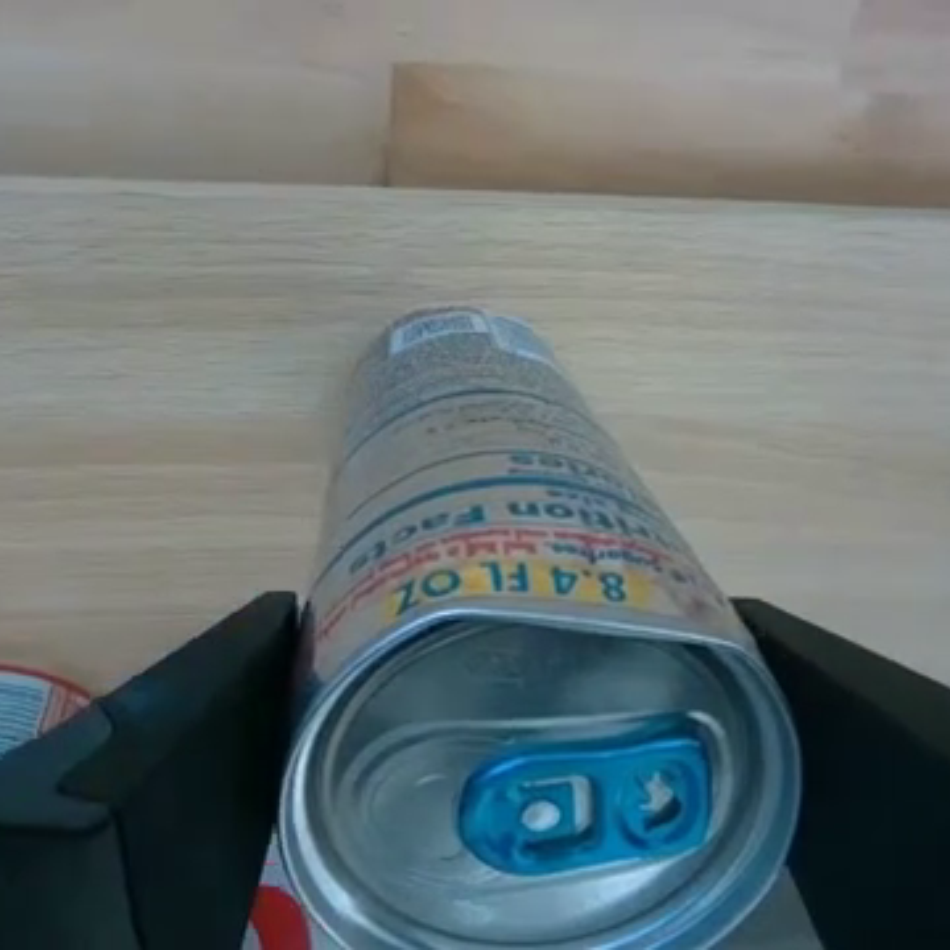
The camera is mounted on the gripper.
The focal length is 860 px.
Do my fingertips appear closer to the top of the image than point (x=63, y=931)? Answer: Yes.
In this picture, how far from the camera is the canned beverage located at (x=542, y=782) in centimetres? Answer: The range from the camera to the canned beverage located at (x=542, y=782) is 8.0 centimetres.
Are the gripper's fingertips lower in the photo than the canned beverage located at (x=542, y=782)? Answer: No.
